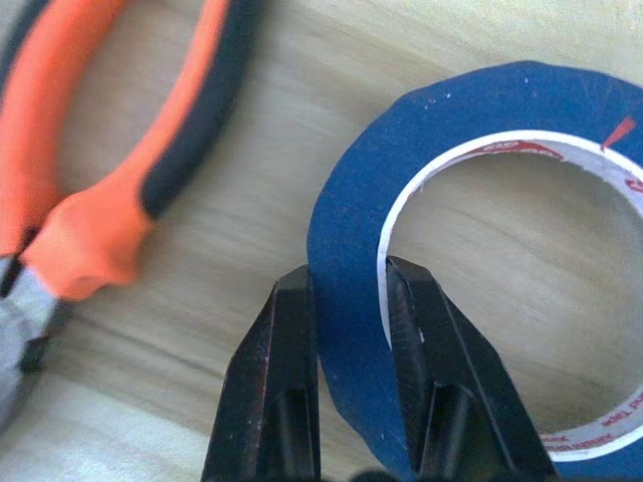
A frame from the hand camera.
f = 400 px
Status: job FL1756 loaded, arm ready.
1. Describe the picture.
A black gripper is closing around the side of a roll of blue tape on a light wooden surface, with a pair of orange and black handled pliers nearby.
2. Give me the depth of the blue tape at 483,110.
about 3.7 inches
3. what is distance of the spot at pixel 112,311 to the camera
about 4.1 inches
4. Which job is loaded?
Job FL1756.
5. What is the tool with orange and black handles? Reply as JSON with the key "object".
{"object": "pliers"}
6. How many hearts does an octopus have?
An octopus has three hearts.
